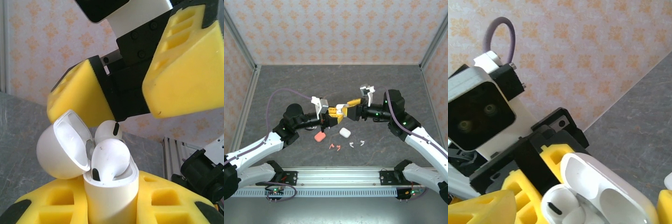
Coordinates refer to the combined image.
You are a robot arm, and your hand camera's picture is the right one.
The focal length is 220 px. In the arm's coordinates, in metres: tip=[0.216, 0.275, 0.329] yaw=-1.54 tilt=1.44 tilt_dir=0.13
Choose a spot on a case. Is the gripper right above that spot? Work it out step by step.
Case: at (627, 208)
Spot straight below the gripper: (598, 209)
Gap right in the picture: about 0.014 m
Gap up in the picture: about -0.004 m
Picture right, in the arm's axes = (cos(yaw), sin(yaw)) = (cos(-1.54), sin(-1.54)) = (0.031, -1.000)
Picture up, in the arm's axes = (-sin(yaw), cos(yaw)) = (1.000, 0.031)
Move = gap right * picture right + gap up * picture up = 0.014 * (0.031, -1.000) + (-0.004) * (1.000, 0.031) = (-0.004, -0.014) m
New position = tip + move = (0.216, 0.275) + (-0.004, -0.014) = (0.212, 0.261) m
Distance to move = sqrt((-0.004)^2 + (-0.014)^2) = 0.015 m
Lined up (within 0.02 m)? 0.015 < 0.02, so yes
